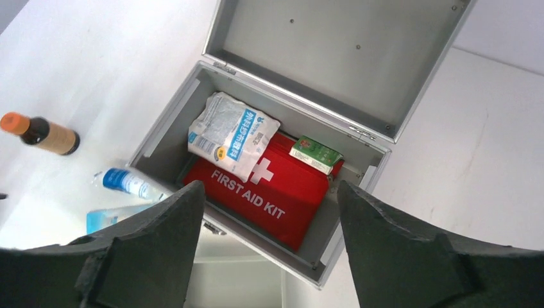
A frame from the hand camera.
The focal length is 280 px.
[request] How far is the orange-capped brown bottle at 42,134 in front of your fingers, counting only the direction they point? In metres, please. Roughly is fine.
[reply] Around 0.20 m to go.
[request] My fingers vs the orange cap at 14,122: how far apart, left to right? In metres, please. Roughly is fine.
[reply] Approximately 0.35 m to the left.
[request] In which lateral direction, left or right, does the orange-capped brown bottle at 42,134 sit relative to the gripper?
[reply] It's left for the orange-capped brown bottle at 42,134.
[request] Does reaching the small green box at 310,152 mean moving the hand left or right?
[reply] Looks like right.
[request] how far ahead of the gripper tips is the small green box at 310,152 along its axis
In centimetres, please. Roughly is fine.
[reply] About 15 cm, forward only.
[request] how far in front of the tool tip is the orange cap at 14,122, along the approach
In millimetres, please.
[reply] About 190 mm, forward only.
